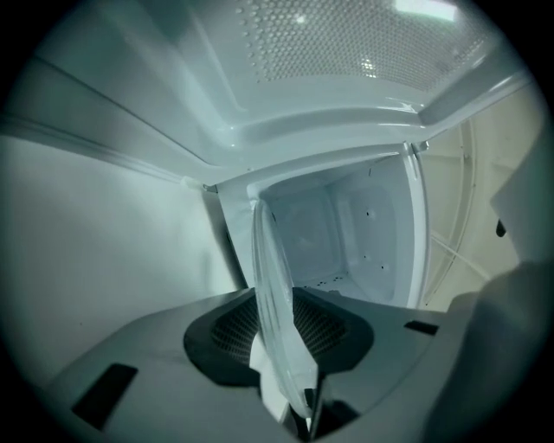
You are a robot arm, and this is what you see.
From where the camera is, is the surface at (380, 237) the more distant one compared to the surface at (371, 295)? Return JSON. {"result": false}
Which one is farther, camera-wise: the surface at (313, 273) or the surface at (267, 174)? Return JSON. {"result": "surface at (313, 273)"}
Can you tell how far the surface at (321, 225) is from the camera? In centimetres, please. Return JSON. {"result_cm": 35.9}
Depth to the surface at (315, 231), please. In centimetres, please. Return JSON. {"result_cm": 36.1}
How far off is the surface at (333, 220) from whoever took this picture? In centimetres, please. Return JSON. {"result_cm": 35.5}
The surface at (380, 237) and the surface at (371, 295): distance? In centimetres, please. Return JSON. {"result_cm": 14.4}
